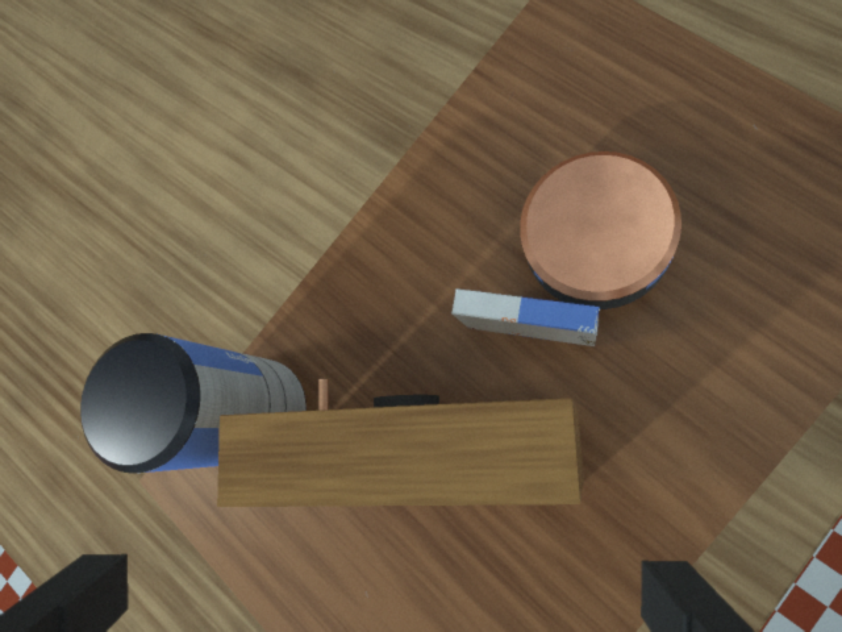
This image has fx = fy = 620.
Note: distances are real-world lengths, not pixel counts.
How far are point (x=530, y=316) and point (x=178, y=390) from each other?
6.9 inches.
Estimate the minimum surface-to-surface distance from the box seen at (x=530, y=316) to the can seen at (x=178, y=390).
4.4 inches.
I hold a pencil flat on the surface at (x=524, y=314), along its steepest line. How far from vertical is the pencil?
90°.
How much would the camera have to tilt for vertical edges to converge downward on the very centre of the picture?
18°.
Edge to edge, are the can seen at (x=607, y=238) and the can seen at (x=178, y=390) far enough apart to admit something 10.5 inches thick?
No.
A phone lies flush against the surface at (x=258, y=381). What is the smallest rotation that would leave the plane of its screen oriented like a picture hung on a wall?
0°.
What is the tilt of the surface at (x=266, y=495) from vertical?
90°.
